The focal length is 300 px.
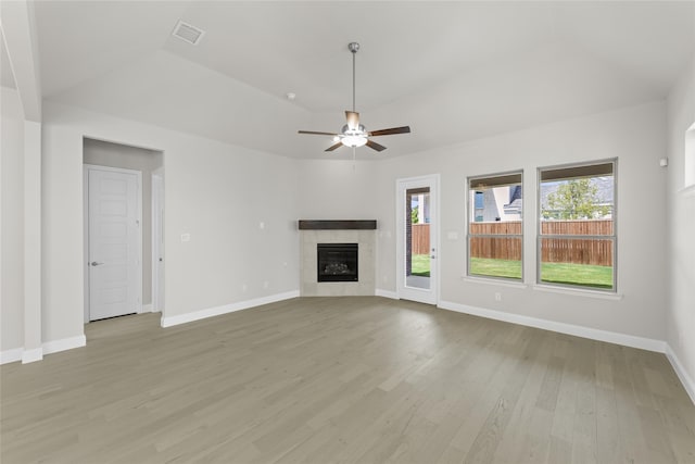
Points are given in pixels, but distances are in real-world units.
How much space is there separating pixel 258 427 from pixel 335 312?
2990 mm

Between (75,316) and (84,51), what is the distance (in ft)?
9.88

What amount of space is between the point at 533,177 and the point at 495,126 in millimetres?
954

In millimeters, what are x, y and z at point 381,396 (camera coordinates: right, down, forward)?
(295, 1412, 2555)

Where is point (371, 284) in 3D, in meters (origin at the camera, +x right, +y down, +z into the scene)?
(0.53, 1.12, 6.39)

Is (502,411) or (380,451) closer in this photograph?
(380,451)

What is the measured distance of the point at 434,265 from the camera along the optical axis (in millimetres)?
5512

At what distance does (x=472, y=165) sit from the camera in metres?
5.01

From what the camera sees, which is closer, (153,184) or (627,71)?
(627,71)

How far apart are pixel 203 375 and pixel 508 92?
4917mm

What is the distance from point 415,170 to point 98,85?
4842mm

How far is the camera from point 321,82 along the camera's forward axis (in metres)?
3.99

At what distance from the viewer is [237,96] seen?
428 cm

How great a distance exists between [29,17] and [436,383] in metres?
4.07

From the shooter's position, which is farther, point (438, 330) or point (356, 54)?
point (438, 330)

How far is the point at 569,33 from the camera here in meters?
2.96

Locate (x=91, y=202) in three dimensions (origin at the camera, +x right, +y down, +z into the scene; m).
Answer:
(-4.04, -0.46, 4.69)

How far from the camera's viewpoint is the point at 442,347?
11.9ft

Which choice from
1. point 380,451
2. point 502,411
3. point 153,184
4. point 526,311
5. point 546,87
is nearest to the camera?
point 380,451

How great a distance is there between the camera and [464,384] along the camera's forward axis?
109 inches

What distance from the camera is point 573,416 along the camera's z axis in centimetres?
228

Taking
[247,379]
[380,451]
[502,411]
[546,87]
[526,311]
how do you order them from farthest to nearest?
[526,311], [546,87], [247,379], [502,411], [380,451]

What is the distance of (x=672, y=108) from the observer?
3.17 metres
